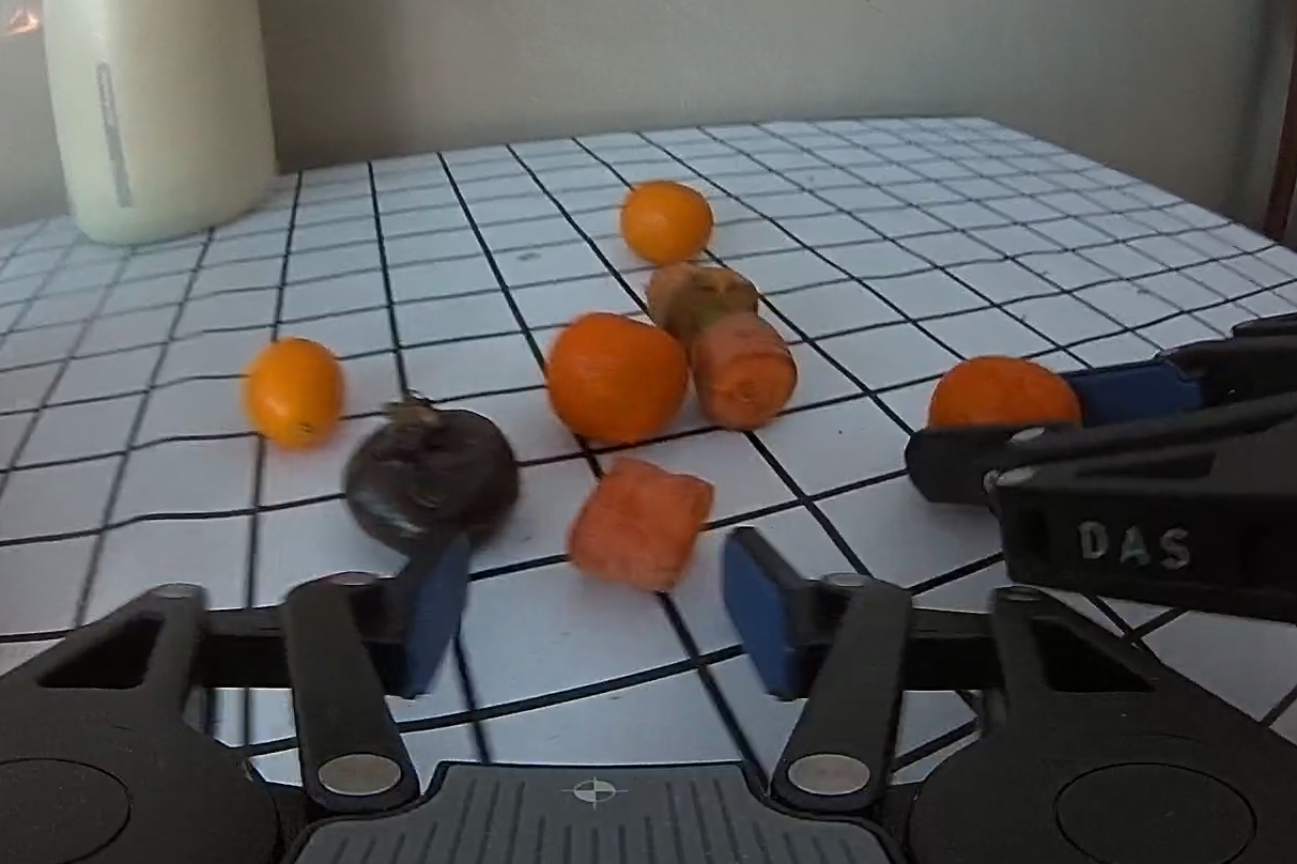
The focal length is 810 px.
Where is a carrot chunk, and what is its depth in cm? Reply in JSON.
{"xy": [639, 539], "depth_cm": 16.7}
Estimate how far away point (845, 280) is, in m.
0.333
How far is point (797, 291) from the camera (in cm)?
32.5
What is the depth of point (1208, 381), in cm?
15.8
